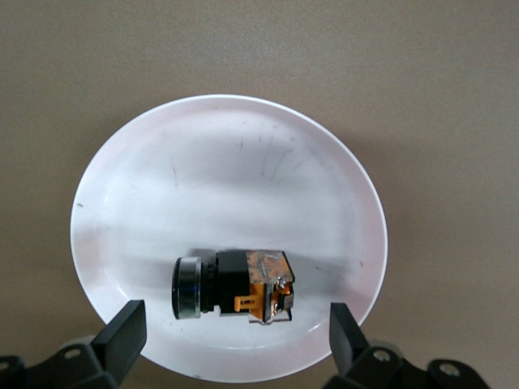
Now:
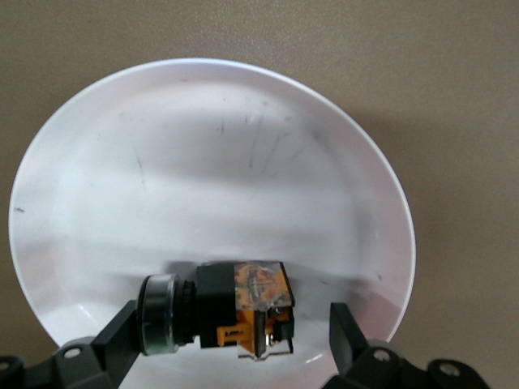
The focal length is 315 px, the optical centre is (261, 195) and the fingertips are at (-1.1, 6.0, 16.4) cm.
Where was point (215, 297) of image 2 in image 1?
[233, 274]
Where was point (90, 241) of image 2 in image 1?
[130, 231]
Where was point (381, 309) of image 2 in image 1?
[361, 289]
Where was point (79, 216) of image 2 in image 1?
[122, 211]
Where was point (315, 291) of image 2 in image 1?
[310, 274]
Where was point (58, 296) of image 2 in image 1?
[101, 276]
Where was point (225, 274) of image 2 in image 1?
[239, 258]
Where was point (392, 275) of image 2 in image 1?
[371, 262]
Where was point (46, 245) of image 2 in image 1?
[95, 234]
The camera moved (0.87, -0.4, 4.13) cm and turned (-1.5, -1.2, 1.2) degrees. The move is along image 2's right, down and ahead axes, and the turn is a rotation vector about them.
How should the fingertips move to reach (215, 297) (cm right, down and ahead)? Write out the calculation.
Match in image 1: (233, 274)
Lens distortion: small
With the camera's turn undone = (233, 274) rotated by (1.5, 1.2, -1.2) degrees = (241, 266)
Parallax in y = 266 − 297 = -31 px
Pixels from centre = 266 − 195 = 71 px
Depth = (focal length × move down − pixels from centre × move ahead) / parallax = (315 × (-0.4) − 71 × 4.13) / (-31) = (-126 − 293.23) / (-31) = -419.23 / (-31) = 13.5 cm
Right of the camera = (x − centre x) × depth / focal length = (215 − 261) × 13.5 / 315 = -2.0 cm
Down from the camera = (y − centre y) × depth / focal length = (297 − 195) × 13.5 / 315 = 4.4 cm
Offset = (right, down, depth) − fingertips = (-2.0, 4.4, 13.5) − (-1.1, 6.0, 16.4) = (-0.9, -1.6, -2.9) cm
Between the fingers? no
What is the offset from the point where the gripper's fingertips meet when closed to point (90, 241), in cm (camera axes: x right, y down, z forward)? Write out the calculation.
Match in image 1: (130, 231)
Lens distortion: small
With the camera's turn undone = (130, 231) rotated by (1.5, 1.2, -1.2) degrees = (139, 225)
Parallax in x = 139 − 90 = 49 px
Pixels from centre = 139 − 261 = -122 px
Depth = (focal length × move right − pixels from centre × move ahead) / parallax = (315 × 0.87 − (-122) × 4.13) / 49 = (274.05 − (-503.86)) / 49 = 777.91 / 49 = 15.9 cm
Right of the camera = (x − centre x) × depth / focal length = (90 − 261) × 15.9 / 315 = -8.6 cm
Down from the camera = (y − centre y) × depth / focal length = (241 − 195) × 15.9 / 315 = 2.3 cm
Offset = (right, down, depth) − fingertips = (-8.6, 2.3, 15.9) − (-1.1, 6.0, 16.4) = (-7.5, -3.7, -0.5) cm
Between the fingers? no
